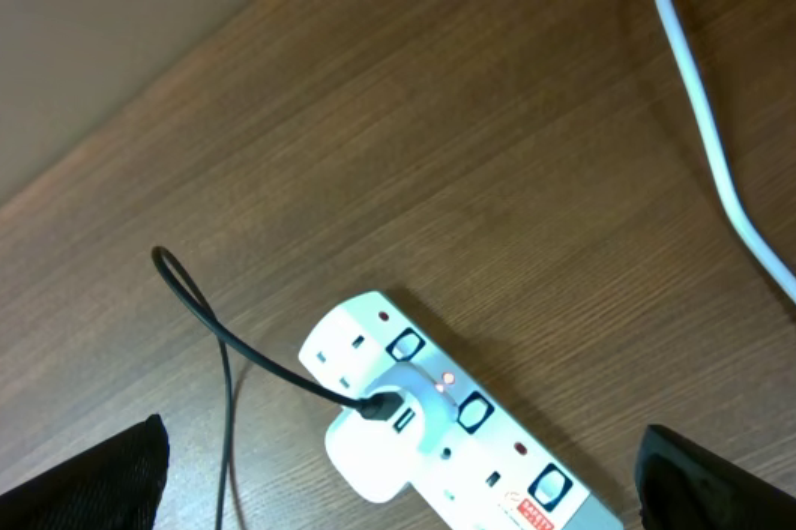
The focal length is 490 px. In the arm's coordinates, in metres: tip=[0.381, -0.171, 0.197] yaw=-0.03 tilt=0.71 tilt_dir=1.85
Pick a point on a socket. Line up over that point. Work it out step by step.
Socket: at (505, 452)
Going straight down, the gripper lands at: (489, 412)
Offset right in the image ≈ 0.008 m
Offset up in the image ≈ -0.021 m
Image right, in the arm's axes = (cos(yaw), sin(yaw)) = (cos(-0.03), sin(-0.03)) = (1.000, -0.030)
Image up, in the arm's axes = (-sin(yaw), cos(yaw)) = (0.030, 1.000)
Move = offset right × image right + offset up × image up = 0.008 × (1.000, -0.030) + (-0.021) × (0.030, 1.000) = (0.007, -0.021) m
Goal = tip + move = (0.381, -0.171) + (0.007, -0.021) = (0.388, -0.192) m
Length of the move = √(0.007² + (-0.021)²) = 0.022 m
Lined up to begin with (within 0.02 m)? 0.022 ≥ 0.02, so no
